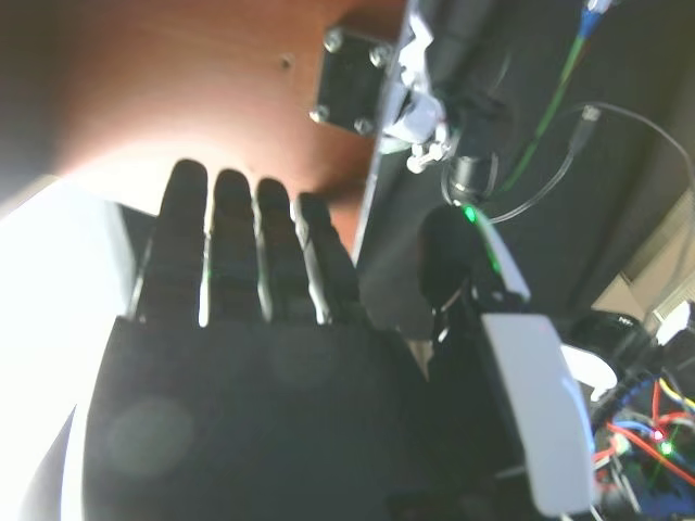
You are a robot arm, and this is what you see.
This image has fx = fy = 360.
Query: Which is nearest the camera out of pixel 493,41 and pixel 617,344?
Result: Pixel 617,344.
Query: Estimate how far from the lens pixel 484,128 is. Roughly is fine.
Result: About 0.39 m.
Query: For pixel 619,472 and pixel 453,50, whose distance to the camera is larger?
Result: Pixel 453,50.
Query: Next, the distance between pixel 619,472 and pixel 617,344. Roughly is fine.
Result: About 0.20 m.
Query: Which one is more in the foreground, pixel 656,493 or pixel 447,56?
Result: Pixel 656,493.
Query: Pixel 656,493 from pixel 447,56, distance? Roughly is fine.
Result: About 0.71 m.
